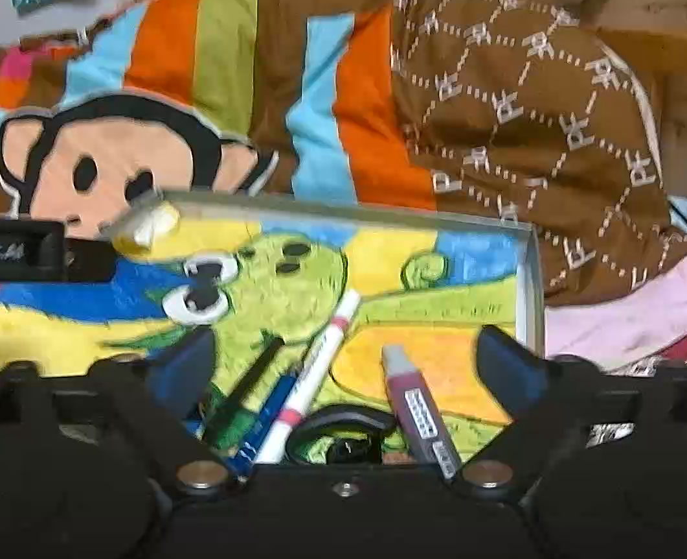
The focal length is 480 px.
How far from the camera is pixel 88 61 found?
0.492 m

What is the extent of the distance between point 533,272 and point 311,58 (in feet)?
1.221

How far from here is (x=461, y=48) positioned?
0.458 m

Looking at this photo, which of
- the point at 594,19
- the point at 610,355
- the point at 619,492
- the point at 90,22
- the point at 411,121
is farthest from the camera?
the point at 90,22

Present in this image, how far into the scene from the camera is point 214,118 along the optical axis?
53.4 cm

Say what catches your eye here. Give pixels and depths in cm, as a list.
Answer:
- black pen (247, 385): 26.9 cm
- black clip (347, 432): 23.6 cm
- blue pen (267, 425): 24.1 cm
- maroon marker (416, 410): 22.7 cm
- tray (531, 281): 32.3 cm

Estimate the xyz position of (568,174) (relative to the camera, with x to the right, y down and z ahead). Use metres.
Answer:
(0.202, -0.090, 0.399)

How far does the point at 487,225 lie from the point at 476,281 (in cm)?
5.1

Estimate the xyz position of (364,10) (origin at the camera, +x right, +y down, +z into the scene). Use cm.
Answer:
(2.5, -32.4, 52.9)

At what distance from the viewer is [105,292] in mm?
345

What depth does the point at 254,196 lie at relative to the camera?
0.421 metres

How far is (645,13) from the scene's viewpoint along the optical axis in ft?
1.775

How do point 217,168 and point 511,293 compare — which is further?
point 217,168

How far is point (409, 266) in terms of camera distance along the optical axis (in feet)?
1.165

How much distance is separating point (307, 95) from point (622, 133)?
1.114ft

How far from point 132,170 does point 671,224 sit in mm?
523

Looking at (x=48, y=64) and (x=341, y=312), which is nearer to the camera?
(x=341, y=312)

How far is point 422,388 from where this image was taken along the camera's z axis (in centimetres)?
24.2
